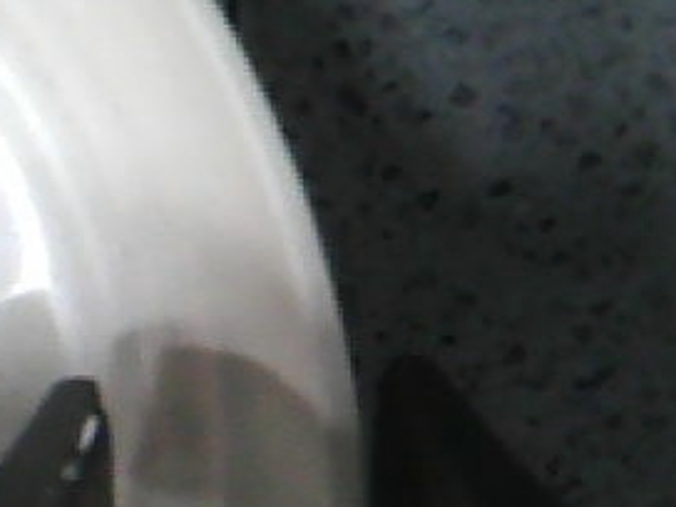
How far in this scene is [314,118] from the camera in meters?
0.134

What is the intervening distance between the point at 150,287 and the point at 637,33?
59 millimetres

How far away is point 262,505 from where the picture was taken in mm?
121

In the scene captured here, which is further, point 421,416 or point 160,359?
point 160,359

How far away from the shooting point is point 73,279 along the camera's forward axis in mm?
131

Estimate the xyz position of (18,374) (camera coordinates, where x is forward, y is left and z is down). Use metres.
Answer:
(0.134, 0.035, 0.013)

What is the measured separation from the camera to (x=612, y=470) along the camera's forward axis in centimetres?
14.2

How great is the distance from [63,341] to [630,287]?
6.2 centimetres

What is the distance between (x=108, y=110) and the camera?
0.120 metres

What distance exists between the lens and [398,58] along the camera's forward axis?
0.437 ft

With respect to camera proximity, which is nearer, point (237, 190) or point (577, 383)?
point (237, 190)

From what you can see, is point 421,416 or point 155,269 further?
point 155,269

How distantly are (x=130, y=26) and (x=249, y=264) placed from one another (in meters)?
0.025

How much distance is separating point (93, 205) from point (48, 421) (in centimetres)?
3.1

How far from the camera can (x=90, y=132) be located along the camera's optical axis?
4.86 inches

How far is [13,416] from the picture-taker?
0.437 ft

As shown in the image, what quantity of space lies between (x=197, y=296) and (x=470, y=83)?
3.9 cm

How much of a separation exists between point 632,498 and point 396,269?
0.036 metres

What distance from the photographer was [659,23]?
13.4 cm

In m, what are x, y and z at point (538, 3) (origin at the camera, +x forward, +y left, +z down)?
(0.133, -0.022, -0.027)

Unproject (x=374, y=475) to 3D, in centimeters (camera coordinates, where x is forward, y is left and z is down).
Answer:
(11.4, -0.3, 2.0)
